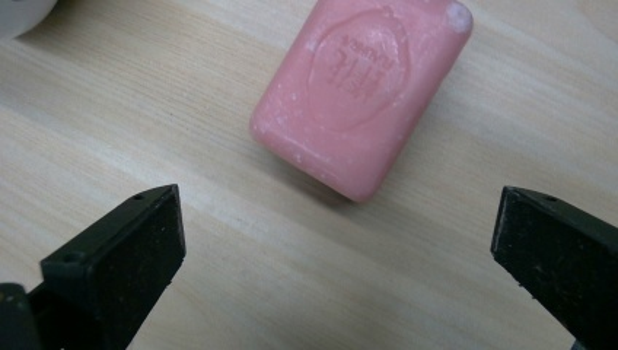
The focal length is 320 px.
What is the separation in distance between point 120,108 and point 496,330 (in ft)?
0.635

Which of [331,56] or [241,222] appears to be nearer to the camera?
[331,56]

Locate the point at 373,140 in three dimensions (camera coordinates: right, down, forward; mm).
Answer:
(22, -11, 107)

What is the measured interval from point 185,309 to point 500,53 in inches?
6.97

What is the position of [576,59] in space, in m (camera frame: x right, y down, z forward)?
(0.106, -0.046, 0.124)

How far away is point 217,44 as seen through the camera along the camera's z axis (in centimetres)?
14.2

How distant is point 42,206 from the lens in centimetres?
15.6

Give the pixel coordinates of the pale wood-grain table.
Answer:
(110,131)

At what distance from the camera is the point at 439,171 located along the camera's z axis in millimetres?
132

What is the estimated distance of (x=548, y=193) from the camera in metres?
0.127

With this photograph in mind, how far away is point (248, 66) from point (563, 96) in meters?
0.130

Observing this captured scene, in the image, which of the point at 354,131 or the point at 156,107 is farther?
the point at 156,107

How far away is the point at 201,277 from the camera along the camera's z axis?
146mm

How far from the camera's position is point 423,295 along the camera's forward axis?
0.134 metres

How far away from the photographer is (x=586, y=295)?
0.062 meters

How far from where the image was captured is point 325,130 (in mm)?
108

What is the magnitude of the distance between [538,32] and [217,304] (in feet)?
0.585
